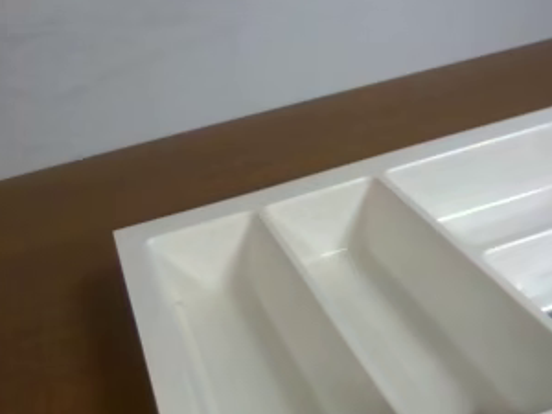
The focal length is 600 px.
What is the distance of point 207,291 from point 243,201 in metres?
0.06

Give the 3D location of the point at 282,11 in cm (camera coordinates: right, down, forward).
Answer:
(0.4, -19.0, 60.7)

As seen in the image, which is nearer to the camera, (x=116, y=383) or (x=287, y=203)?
(x=116, y=383)

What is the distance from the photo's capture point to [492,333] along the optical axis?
0.30 metres

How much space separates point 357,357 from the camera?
0.26 meters

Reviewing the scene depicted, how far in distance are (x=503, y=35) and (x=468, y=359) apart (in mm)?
489

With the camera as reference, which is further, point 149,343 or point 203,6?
point 203,6

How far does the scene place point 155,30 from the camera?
572 mm

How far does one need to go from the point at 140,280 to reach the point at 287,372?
97mm

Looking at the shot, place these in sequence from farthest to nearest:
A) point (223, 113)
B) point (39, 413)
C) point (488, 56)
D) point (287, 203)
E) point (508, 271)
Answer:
1. point (488, 56)
2. point (223, 113)
3. point (287, 203)
4. point (508, 271)
5. point (39, 413)

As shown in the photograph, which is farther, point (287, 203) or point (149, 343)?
point (287, 203)

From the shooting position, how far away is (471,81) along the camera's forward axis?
0.64 metres

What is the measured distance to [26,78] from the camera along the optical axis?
21.55 inches

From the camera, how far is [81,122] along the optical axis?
1.910 feet

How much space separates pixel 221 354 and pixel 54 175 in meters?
0.32

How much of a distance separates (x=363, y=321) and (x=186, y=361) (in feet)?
0.40

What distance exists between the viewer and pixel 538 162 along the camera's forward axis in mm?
440

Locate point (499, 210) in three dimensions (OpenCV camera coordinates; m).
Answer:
(0.153, 0.004, 0.438)

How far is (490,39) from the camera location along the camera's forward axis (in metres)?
0.70

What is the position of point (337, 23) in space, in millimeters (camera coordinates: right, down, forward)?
(59, -184, 631)

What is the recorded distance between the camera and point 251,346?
0.34 m

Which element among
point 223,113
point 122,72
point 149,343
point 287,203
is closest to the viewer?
point 149,343

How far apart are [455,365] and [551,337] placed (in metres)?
0.06
